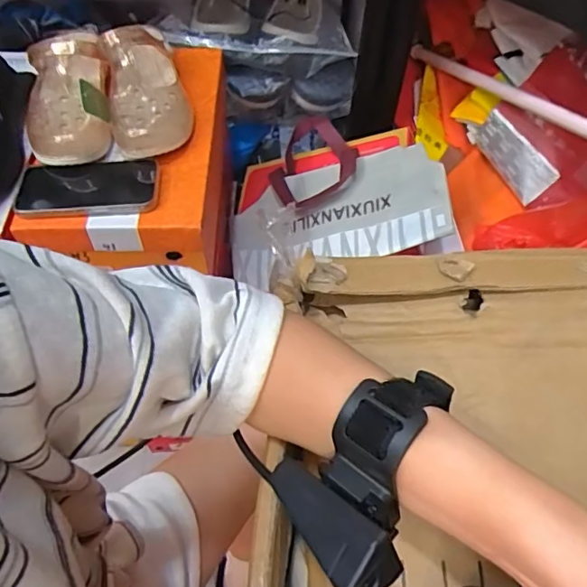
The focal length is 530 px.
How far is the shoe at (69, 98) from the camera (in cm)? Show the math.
Edge pixels: (63, 33), (71, 166)
Real span across the line of sight ~ 14.7 cm
Span in the image = sqrt((71 - 63)**2 + (166 - 33)**2) = 133 px
Distance from the camera = focal length * real span / span in the image = 530 * 14.7 / 133 = 58.6 cm
